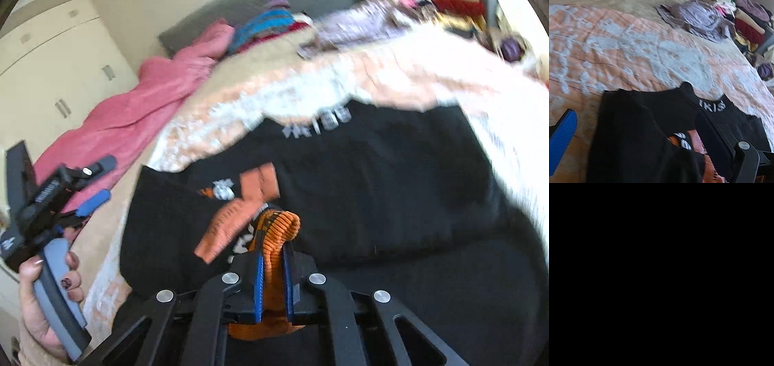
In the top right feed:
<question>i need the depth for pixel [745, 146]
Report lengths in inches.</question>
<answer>Depth: 3.0 inches.</answer>
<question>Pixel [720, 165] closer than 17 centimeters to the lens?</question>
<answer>Yes</answer>
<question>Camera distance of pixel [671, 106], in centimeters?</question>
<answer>I'd estimate 27.7 centimeters.</answer>
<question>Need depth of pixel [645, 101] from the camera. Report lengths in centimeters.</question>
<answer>Roughly 24.9 centimeters from the viewpoint.</answer>
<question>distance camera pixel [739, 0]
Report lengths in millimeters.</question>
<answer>I'd say 1530 millimeters.</answer>
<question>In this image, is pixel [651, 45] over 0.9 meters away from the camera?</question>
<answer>No</answer>
